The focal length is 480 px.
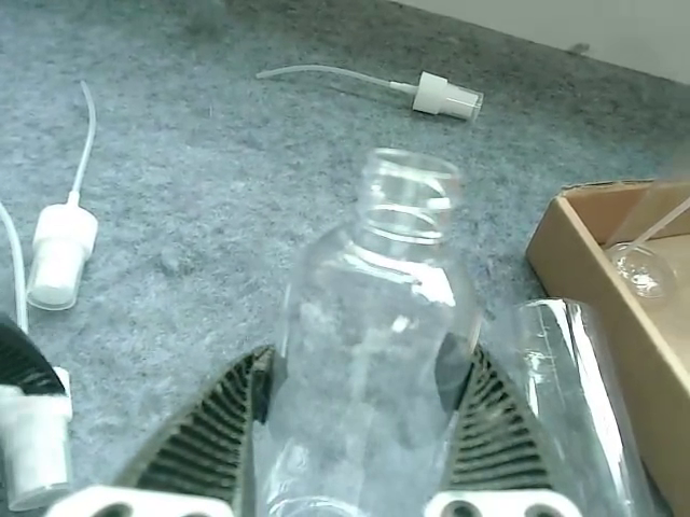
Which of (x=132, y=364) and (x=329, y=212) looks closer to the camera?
(x=132, y=364)

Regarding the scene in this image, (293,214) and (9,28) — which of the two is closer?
(293,214)

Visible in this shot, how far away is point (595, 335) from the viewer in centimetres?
17.9

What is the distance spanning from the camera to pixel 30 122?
271 millimetres

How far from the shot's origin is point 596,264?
0.197 metres

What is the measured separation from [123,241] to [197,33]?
193mm

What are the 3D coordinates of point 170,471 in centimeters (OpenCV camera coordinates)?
(-3.1, 3.5, 8.1)

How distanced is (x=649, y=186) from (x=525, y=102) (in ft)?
0.431

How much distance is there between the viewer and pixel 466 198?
0.892 feet

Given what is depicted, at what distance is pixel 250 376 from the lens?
0.107m

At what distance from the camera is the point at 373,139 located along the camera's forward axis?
11.64 inches

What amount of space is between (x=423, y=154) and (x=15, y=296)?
0.713ft

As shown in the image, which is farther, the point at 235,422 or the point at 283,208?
the point at 283,208

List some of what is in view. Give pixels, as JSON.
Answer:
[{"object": "open clear bottle", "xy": [372, 290]}]

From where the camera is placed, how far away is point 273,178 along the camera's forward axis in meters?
0.265

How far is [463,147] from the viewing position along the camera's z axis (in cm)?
30.0

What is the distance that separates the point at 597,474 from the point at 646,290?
123mm

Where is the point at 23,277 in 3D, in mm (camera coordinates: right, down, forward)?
(-144, 8, 210)
